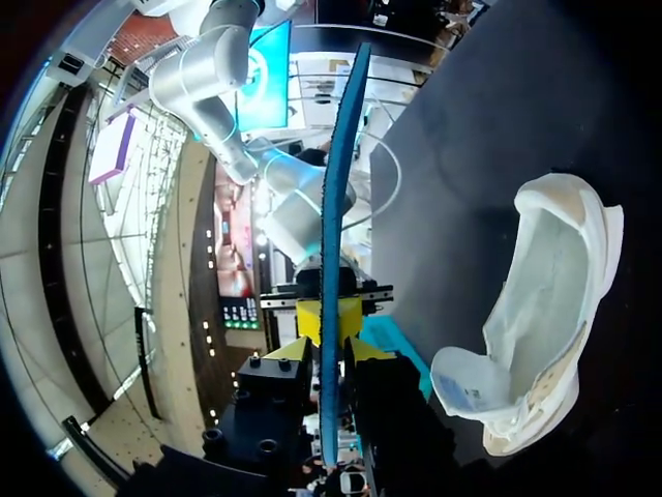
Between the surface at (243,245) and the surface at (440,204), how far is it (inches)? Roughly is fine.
255 inches
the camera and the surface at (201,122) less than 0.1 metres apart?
no
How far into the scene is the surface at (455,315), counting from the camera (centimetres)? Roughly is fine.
33 centimetres
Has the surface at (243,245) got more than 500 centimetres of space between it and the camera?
yes
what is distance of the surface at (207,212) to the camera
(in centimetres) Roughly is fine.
590 centimetres
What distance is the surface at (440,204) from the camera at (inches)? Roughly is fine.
15 inches
